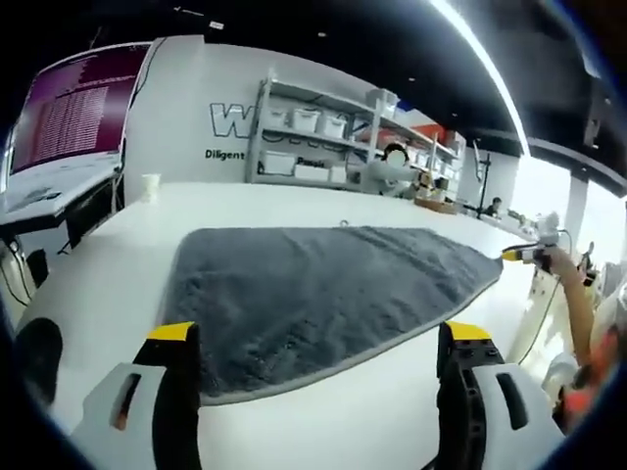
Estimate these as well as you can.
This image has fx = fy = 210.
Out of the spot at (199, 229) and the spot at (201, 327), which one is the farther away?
spot at (199, 229)
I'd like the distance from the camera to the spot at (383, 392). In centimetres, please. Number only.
11.9
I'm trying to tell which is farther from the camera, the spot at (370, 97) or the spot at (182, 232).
spot at (370, 97)
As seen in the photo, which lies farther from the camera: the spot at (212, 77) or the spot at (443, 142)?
spot at (443, 142)
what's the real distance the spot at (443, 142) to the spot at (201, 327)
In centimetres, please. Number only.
582.0
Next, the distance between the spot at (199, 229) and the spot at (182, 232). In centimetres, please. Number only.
3.8
